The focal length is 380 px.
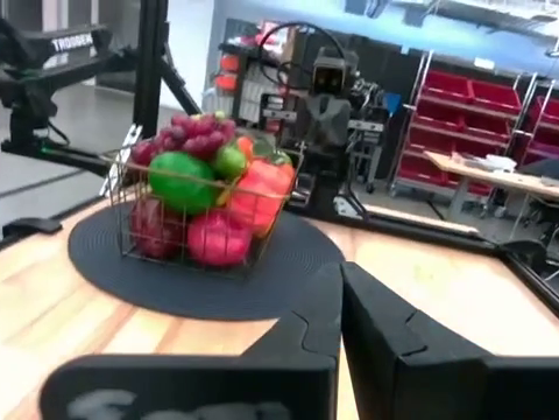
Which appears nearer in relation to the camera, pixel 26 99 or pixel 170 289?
pixel 170 289

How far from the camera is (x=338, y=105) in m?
0.493

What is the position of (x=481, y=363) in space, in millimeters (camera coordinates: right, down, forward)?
(20, 15, 35)

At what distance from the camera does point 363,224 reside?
0.712m

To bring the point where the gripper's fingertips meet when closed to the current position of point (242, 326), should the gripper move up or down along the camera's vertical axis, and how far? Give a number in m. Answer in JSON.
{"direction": "down", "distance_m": 0.099}

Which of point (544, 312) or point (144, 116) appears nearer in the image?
point (544, 312)

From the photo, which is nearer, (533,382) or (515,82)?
(533,382)

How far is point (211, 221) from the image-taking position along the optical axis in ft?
1.439

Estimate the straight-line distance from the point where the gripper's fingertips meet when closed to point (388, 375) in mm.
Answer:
47

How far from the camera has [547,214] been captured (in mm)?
2736

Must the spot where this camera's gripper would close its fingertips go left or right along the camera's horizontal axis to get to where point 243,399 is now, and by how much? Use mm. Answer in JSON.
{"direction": "left", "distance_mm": 20}

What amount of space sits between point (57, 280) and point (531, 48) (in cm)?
540.0

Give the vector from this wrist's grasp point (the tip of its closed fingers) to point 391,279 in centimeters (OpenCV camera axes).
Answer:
(14.8, 8.2, 43.1)

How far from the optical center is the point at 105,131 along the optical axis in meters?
4.096

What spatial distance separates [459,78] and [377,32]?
1.318 m

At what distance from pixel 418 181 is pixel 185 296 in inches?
157.67

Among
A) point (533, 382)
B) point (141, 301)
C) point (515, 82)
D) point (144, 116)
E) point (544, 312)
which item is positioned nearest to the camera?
point (533, 382)

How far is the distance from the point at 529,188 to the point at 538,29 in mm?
3041

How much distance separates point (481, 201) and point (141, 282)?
172.67 inches

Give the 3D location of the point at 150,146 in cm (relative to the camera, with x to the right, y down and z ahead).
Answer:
(-15.5, -7.7, 46.3)

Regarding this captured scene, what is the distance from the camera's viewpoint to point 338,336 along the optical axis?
0.063 m

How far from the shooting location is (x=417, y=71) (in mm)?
4047

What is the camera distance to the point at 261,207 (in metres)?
0.412

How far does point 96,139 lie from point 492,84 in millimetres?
4102

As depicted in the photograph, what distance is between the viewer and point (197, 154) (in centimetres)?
43.7

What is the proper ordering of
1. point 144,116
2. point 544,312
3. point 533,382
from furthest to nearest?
point 144,116, point 544,312, point 533,382

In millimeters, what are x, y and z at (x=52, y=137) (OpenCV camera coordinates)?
(-458, -147, 783)
